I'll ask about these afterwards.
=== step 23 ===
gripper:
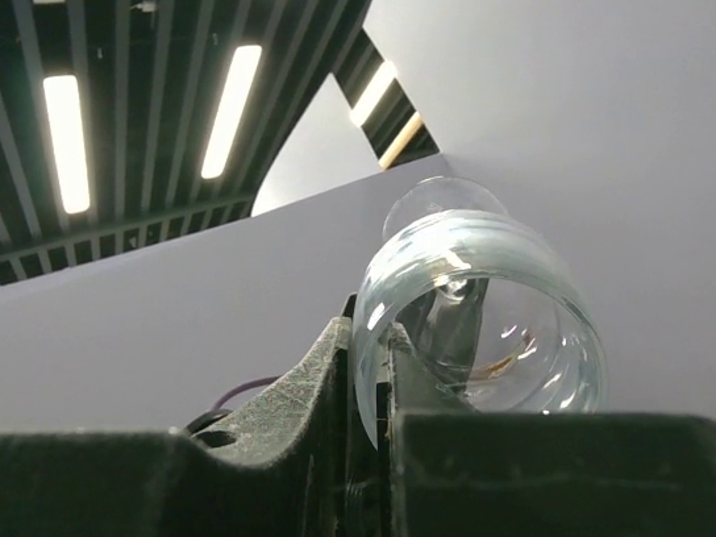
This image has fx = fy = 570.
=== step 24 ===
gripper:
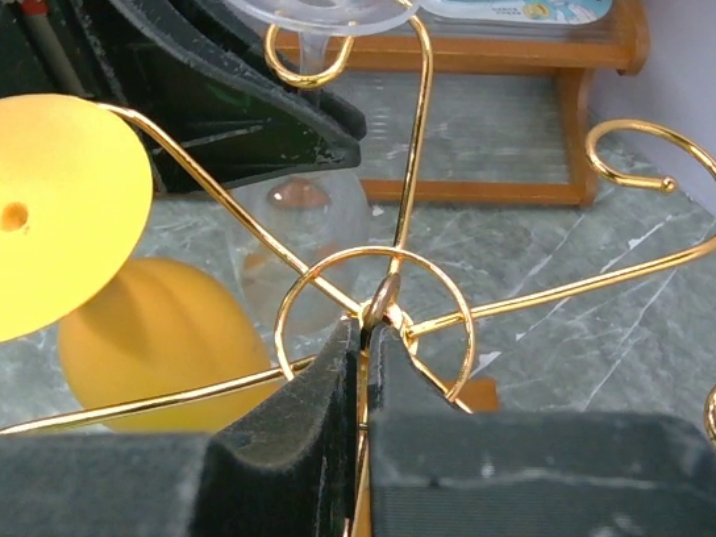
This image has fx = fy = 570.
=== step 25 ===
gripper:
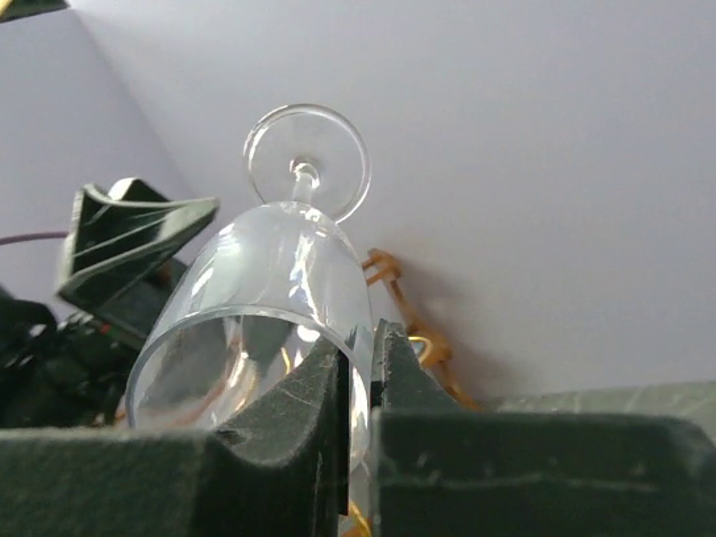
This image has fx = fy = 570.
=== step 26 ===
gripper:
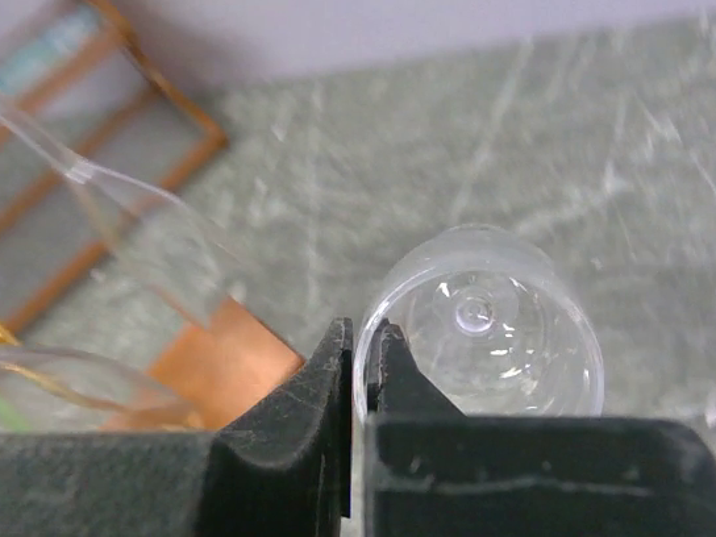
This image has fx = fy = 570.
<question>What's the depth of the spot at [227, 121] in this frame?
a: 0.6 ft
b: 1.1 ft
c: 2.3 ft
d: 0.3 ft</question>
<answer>c: 2.3 ft</answer>
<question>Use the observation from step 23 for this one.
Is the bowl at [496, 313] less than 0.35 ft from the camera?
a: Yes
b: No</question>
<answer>b: No</answer>
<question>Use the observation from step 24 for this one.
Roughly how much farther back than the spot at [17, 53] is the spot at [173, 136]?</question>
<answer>0.1 ft.</answer>
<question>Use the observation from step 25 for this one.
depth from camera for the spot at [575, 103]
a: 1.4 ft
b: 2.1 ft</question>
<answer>b: 2.1 ft</answer>
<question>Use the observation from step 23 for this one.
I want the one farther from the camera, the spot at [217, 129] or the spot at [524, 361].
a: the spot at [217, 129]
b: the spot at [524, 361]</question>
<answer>a: the spot at [217, 129]</answer>
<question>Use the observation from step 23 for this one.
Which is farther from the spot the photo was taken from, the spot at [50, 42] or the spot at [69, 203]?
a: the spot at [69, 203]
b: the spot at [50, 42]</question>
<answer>a: the spot at [69, 203]</answer>
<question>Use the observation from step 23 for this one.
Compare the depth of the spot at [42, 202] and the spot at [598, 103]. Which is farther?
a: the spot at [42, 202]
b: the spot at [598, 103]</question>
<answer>a: the spot at [42, 202]</answer>
